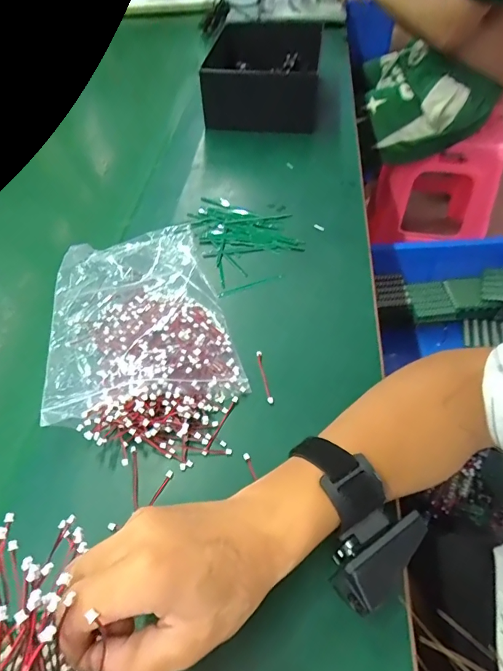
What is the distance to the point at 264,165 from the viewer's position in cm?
61.5

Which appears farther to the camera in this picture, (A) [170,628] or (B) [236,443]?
(B) [236,443]

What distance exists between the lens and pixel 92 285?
464mm

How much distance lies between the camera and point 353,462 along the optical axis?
264 mm

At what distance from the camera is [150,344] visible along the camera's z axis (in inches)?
15.43

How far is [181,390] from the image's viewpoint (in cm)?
36.2

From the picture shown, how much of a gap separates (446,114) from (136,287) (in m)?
1.04

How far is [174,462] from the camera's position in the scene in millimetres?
340

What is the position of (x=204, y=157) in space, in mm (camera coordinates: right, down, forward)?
(-72, -273, 650)

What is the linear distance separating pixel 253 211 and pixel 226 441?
12.73 inches

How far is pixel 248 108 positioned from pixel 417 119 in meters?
0.65

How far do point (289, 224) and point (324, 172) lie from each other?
122 millimetres

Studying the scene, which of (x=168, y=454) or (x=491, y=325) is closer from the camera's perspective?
(x=168, y=454)

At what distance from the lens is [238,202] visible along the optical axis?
0.57 meters

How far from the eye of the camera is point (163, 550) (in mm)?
204

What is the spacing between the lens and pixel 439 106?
40.37 inches

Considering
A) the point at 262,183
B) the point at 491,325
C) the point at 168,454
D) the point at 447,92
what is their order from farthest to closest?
the point at 447,92 → the point at 491,325 → the point at 262,183 → the point at 168,454

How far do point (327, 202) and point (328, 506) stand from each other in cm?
41.5

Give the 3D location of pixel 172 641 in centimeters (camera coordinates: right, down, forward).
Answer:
(-3.9, 14.9, 20.7)

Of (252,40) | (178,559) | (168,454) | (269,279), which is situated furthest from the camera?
(252,40)

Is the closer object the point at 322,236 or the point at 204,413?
the point at 204,413

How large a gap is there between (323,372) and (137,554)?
250 mm

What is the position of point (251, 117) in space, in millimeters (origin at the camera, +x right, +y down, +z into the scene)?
(0, -353, 688)
